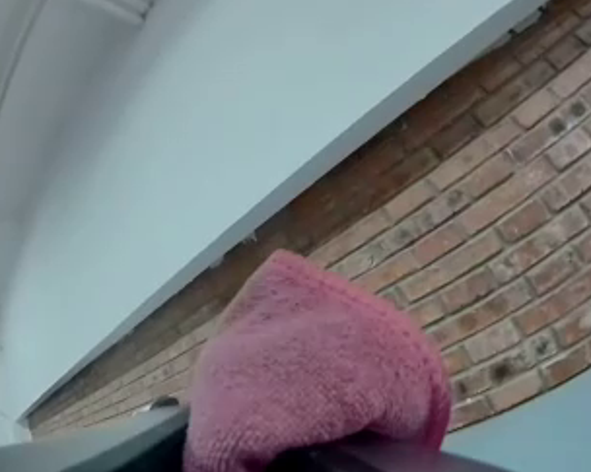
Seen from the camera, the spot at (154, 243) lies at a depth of 90.5 centimetres.
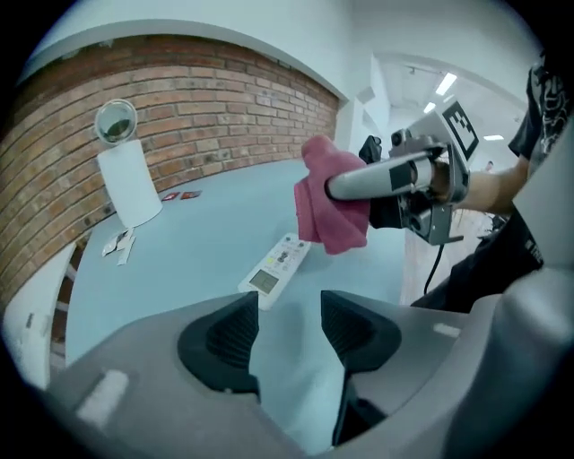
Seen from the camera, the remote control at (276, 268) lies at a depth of 19.9 centimetres.
